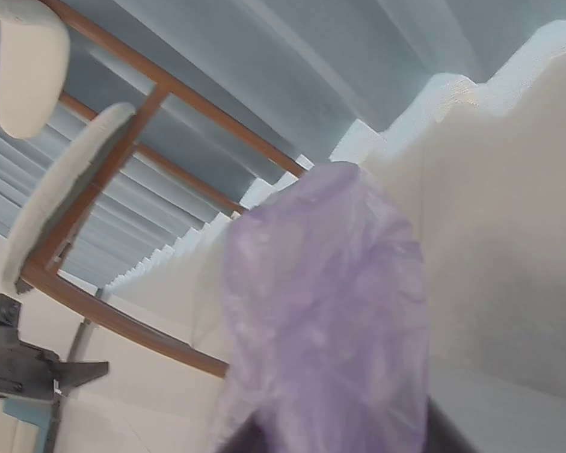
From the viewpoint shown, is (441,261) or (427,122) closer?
(441,261)

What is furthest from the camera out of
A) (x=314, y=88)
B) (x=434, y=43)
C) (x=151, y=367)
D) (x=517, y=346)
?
(x=151, y=367)

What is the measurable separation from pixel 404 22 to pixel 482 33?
0.434 feet

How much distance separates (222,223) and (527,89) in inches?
35.91

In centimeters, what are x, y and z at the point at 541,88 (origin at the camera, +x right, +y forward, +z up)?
(35.4, 31.7, 19.7)

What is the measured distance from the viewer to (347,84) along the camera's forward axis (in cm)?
51.3

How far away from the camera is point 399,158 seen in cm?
50.2

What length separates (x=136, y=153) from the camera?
2.716 ft

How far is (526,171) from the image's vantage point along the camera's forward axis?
0.978 feet

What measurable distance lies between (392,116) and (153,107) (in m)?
0.449

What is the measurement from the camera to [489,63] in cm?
39.0

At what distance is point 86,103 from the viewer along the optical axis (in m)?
0.715

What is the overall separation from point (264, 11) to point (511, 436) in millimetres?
622

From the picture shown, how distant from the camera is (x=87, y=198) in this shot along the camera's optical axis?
53.4 centimetres

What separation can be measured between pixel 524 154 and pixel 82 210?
0.684m

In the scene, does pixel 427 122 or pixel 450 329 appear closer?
pixel 450 329

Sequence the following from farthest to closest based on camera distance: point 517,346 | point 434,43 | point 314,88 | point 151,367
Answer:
point 151,367, point 314,88, point 434,43, point 517,346

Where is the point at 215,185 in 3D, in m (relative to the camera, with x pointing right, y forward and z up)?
(-0.200, 0.917, 0.117)

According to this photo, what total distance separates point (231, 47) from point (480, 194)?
488 mm

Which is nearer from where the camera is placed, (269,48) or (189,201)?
(269,48)

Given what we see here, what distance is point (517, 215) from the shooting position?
11.39 inches

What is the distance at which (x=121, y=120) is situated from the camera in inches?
19.13

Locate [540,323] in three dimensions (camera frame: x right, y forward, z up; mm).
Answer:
(235, 222, -95)
